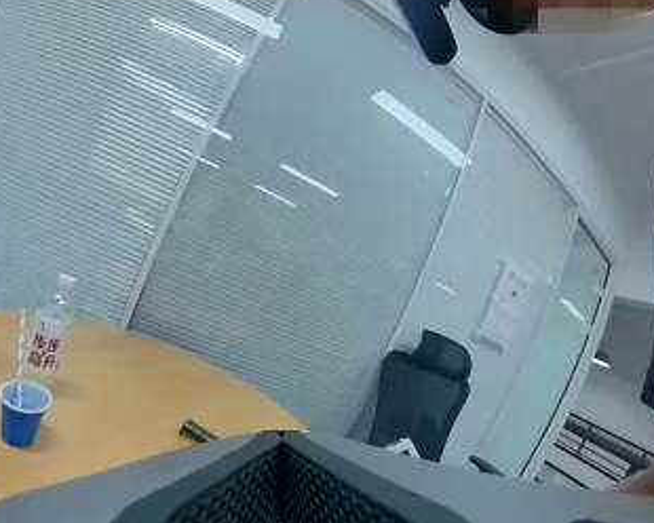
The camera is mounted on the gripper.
Seen from the camera, the point at [178, 83] lies at a depth of 1.00 m.
The z-distance from the camera to the point at [325, 327] is 1.33 m.
Relative to the camera, the point at [302, 161] sits at a depth of 1.22 m.
From where the picture was taken, the point at [287, 346] is about 1.27 m away.
Relative to the camera, the point at [292, 241] sits at a depth of 1.23 m.
Of the point at [74, 256] and the point at [355, 157], the lower depth value goes to the point at [74, 256].
In the real scene, the point at [287, 346] and the point at [325, 327] are separated by 0.18 m, point to point.
